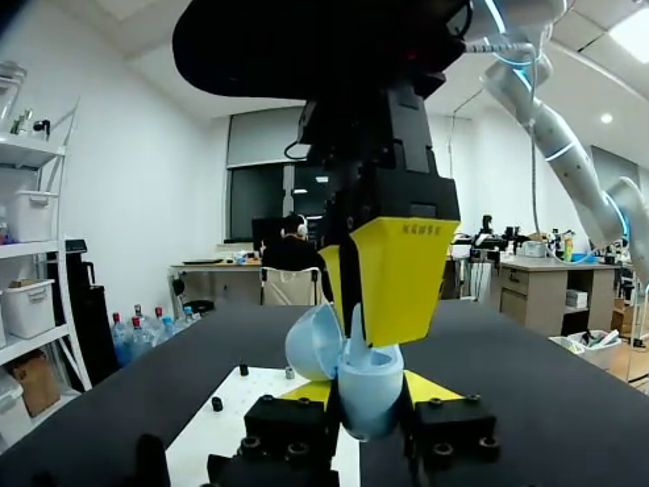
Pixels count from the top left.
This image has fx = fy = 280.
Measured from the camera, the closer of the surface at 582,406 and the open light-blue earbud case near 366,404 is the open light-blue earbud case near 366,404.
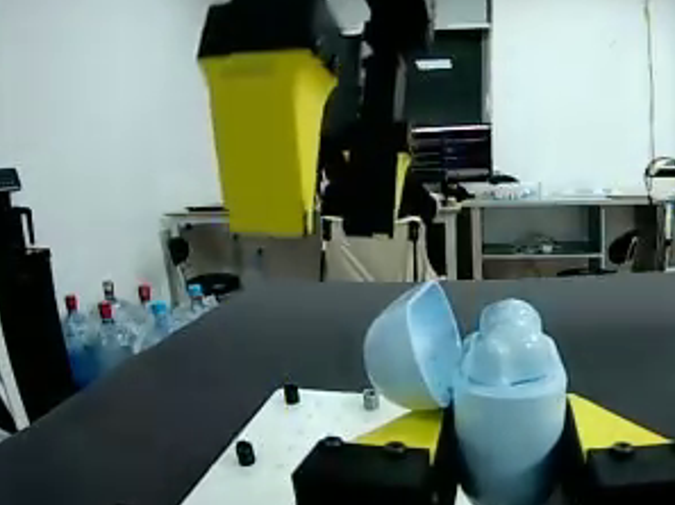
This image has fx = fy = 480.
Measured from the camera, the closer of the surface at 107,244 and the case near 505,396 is the case near 505,396.
